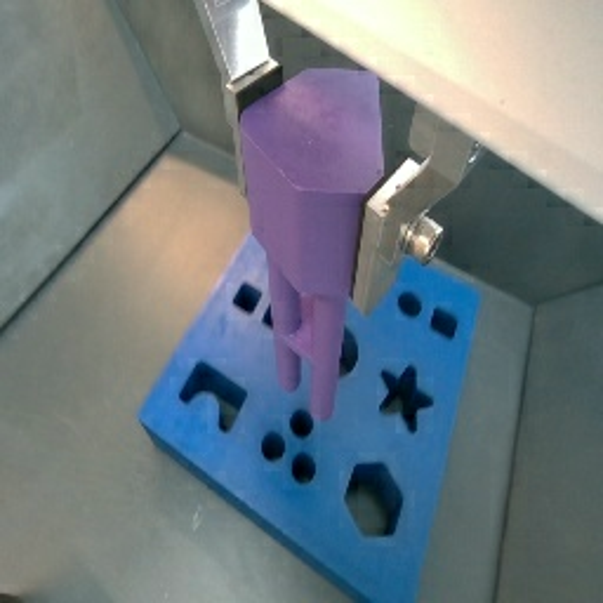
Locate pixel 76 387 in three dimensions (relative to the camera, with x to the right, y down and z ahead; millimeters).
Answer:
(-213, 63, 356)

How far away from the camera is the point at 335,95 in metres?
0.13

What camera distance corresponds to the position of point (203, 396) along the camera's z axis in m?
0.30

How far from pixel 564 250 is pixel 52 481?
1.642 feet

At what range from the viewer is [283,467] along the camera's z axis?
277 millimetres

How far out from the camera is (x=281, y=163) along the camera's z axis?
120 millimetres

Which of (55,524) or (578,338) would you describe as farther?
(578,338)

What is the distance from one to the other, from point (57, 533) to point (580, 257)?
1.659 ft

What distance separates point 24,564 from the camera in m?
0.29

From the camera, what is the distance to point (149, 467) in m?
0.32

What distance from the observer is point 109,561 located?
292 mm

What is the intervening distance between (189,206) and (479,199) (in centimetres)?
33.3

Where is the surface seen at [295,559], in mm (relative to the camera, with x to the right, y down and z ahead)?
(1, 156, 294)

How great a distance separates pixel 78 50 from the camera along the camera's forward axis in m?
0.45

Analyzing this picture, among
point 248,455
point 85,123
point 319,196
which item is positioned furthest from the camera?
point 85,123

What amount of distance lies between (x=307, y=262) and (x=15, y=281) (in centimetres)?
39.5

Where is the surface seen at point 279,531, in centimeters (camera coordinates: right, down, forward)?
(-1.1, 12.4, 26.3)

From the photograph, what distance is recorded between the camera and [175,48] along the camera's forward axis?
0.47 metres

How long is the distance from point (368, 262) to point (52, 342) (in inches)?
14.83

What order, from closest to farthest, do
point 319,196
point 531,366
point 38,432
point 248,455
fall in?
point 319,196 < point 248,455 < point 38,432 < point 531,366

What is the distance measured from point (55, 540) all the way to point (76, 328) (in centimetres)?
15.6

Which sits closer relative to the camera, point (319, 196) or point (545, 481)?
point (319, 196)

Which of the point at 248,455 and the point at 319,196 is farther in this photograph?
the point at 248,455
